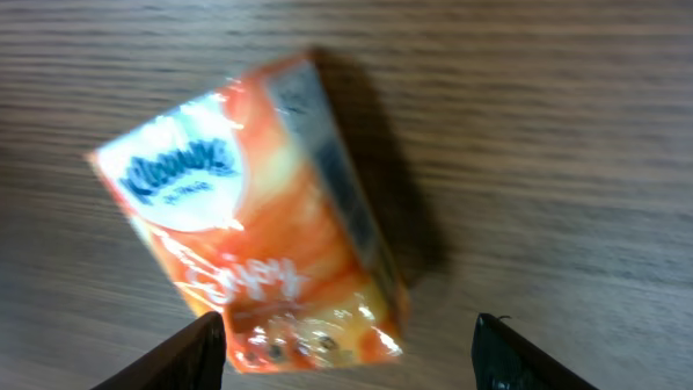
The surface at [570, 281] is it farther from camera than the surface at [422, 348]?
no

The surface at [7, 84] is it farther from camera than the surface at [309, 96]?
yes

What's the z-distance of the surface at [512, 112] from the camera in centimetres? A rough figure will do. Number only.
8

